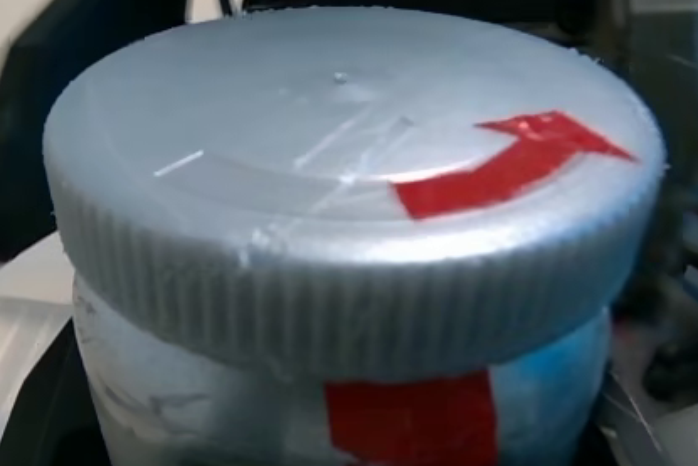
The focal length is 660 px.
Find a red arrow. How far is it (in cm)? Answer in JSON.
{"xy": [549, 142], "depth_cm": 6.2}
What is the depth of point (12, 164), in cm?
10.4
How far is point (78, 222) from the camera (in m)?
0.061
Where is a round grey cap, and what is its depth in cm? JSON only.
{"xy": [377, 194], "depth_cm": 5.6}
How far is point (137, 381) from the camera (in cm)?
6.5
